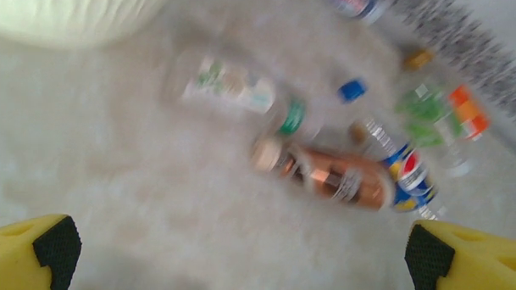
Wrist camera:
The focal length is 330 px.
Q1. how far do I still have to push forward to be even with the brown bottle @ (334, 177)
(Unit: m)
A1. 0.211 meters or so.

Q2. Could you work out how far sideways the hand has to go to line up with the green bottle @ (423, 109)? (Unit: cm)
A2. It comes to 25.3 centimeters to the right.

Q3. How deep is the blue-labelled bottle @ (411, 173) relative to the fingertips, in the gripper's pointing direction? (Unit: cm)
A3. The blue-labelled bottle @ (411, 173): 25.6 centimeters.

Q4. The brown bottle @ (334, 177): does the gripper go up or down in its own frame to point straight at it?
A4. For pointing at the brown bottle @ (334, 177), the required vertical shift in the gripper's frame is down.

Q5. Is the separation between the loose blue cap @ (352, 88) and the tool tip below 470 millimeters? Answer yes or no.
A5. yes

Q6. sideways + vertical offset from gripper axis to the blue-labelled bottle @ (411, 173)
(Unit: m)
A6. It's 0.203 meters to the right and 0.168 meters down in the gripper's frame.

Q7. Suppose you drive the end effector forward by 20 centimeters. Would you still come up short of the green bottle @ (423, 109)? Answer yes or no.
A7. yes

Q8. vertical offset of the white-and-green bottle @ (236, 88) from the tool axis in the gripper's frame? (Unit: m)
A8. Shift 0.040 meters down.

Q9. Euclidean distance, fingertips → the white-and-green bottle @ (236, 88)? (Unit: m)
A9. The gap is 0.212 meters.

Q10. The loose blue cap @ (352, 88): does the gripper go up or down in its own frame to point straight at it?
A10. In the gripper's frame, the vertical direction toward the loose blue cap @ (352, 88) is down.

